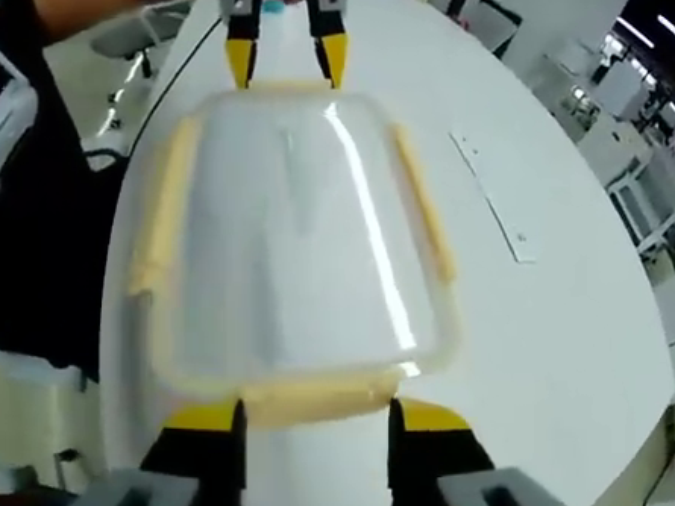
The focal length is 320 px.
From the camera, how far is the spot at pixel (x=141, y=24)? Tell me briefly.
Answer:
Close to 1118 millimeters.
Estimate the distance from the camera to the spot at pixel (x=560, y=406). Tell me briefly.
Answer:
345 millimeters, roughly.
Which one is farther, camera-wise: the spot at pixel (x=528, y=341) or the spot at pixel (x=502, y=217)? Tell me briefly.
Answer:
The spot at pixel (x=502, y=217).
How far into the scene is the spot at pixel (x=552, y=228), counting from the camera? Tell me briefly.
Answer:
Maybe 530 millimeters.
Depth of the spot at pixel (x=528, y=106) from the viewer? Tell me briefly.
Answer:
Roughly 841 millimeters from the viewpoint.
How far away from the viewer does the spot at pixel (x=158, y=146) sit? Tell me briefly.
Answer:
Estimated at 407 millimeters.
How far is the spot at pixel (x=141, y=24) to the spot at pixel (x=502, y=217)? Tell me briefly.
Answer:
Just about 1835 millimeters.
